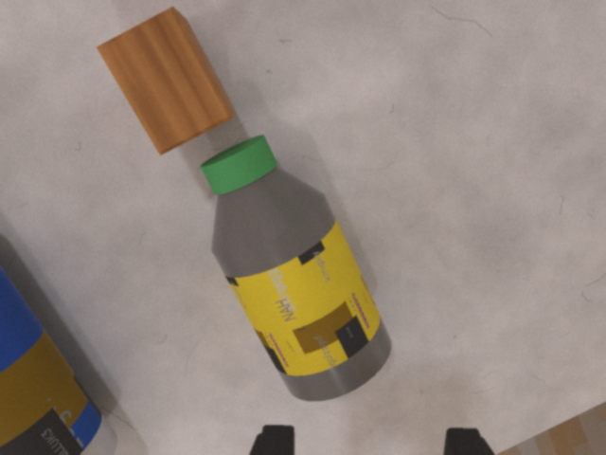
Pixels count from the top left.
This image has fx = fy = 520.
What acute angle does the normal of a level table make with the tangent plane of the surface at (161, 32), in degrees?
90
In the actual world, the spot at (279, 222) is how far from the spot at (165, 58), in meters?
0.074
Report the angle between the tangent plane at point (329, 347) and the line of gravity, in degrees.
86
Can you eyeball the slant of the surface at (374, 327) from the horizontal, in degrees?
56
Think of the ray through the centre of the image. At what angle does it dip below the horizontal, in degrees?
73
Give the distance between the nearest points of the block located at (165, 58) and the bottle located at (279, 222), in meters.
0.012
